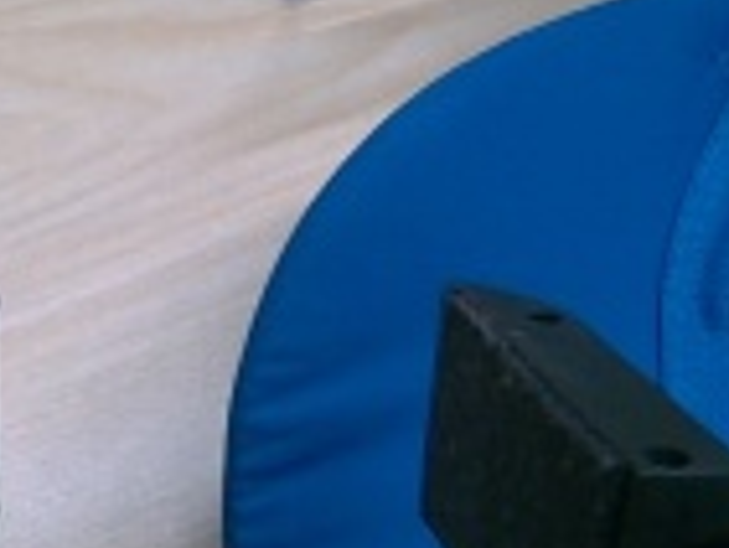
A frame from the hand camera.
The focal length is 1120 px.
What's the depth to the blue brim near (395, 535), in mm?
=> about 139 millimeters
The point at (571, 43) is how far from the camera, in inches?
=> about 6.3 inches
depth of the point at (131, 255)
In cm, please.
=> about 17.6 centimeters
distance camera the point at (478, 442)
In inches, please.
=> about 4.0 inches
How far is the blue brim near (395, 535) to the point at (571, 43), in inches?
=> about 2.7 inches
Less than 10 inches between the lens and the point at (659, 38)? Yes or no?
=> yes
